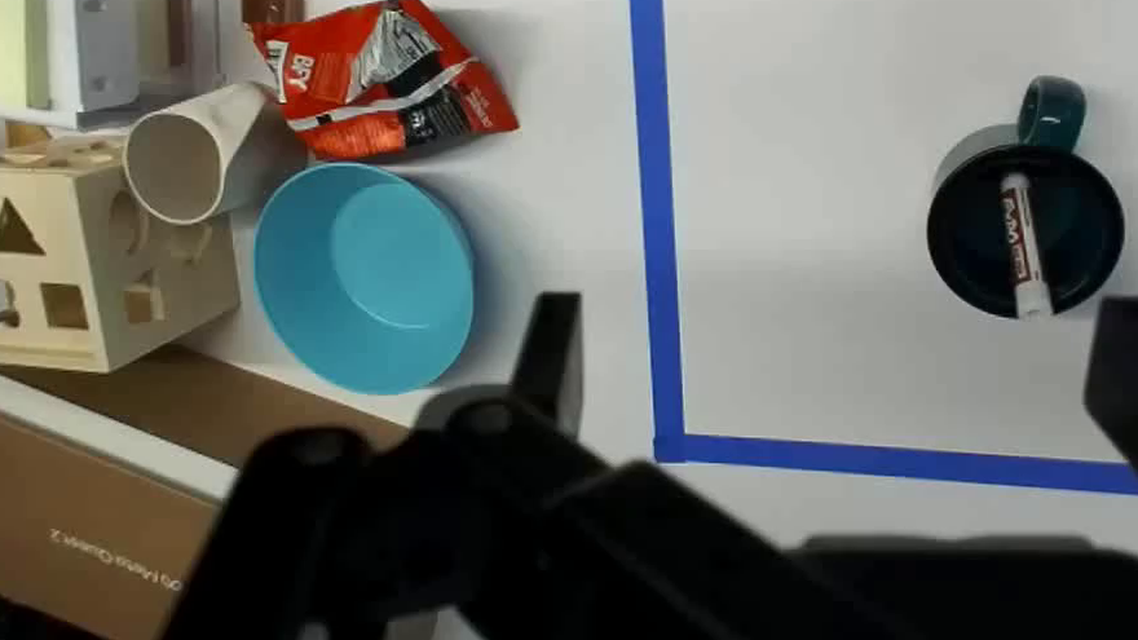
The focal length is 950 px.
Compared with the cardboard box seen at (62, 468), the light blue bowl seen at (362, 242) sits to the right in the photo.
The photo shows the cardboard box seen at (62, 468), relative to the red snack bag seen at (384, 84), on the left.
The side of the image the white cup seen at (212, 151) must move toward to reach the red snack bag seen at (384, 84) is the right.
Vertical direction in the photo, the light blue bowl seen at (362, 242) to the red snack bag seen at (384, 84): up.
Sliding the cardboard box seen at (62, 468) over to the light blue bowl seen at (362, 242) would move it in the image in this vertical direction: up.
